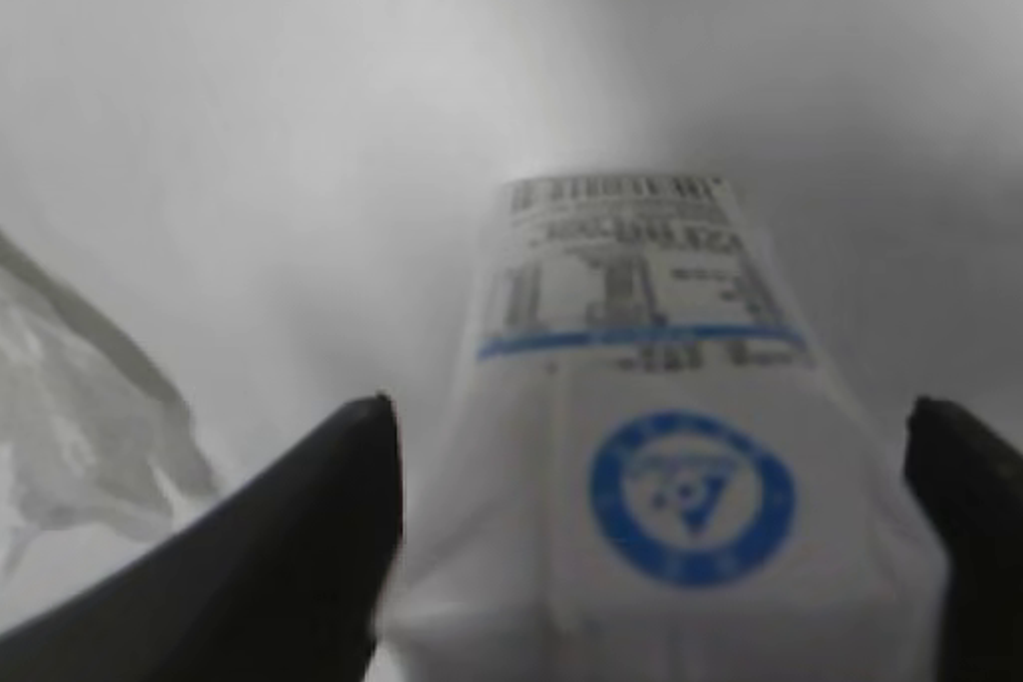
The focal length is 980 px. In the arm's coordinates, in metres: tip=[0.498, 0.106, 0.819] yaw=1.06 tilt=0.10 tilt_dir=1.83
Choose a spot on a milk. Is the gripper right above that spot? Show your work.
Milk: pixel (661, 441)
Where the gripper would land: (626, 301)
Offset right in the image ≈ -0.003 m
Offset up in the image ≈ 0.027 m (measured parallel to the ground, though from here the point appears below the landing spot)
Image right, in the arm's axes = (cos(yaw), sin(yaw)) = (cos(1.06), sin(1.06)) = (0.489, 0.872)
Image up, in the arm's axes = (-sin(yaw), cos(yaw)) = (-0.872, 0.489)
Move = offset right × image right + offset up × image up = -0.003 × (0.489, 0.872) + 0.027 × (-0.872, 0.489) = (-0.025, 0.011) m
Goal = tip + move = (0.498, 0.106) + (-0.025, 0.011) = (0.473, 0.117) m
Length of the move = √((-0.025)² + 0.011²) = 0.027 m
Lined up (within 0.02 m)? 0.027 ≥ 0.02, so no
